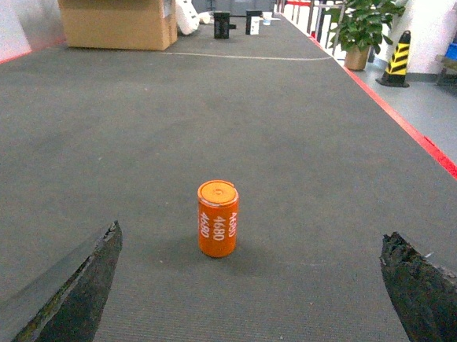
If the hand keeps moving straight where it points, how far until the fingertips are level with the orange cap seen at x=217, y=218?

Counting only the direction the gripper points, the orange cap seen at x=217, y=218 is ahead of the jaw tips by 0.18 m.

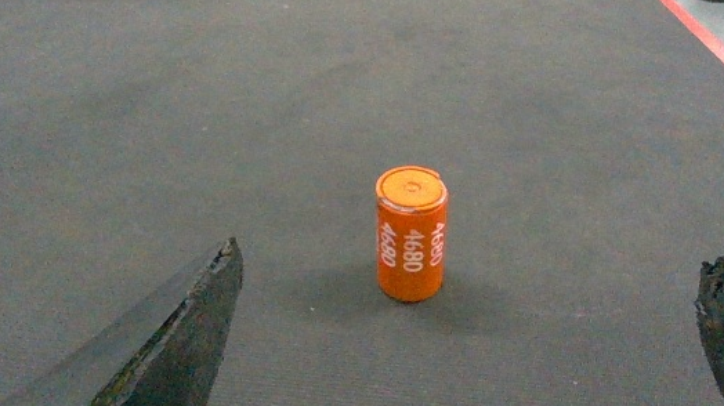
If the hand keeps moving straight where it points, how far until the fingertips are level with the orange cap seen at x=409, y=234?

Counting only the direction the gripper points, the orange cap seen at x=409, y=234 is ahead of the jaw tips by 0.18 m.

